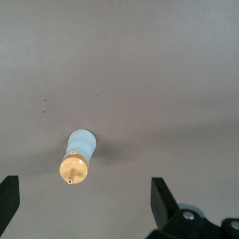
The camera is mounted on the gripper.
Relative to the gripper, is the bottle at (81, 145) on the left? (yes/no)
=> yes
How far away along the pointing direction is the bottle at (81, 145) from the gripper fingertips in inches? Digits only.
=> 12.1
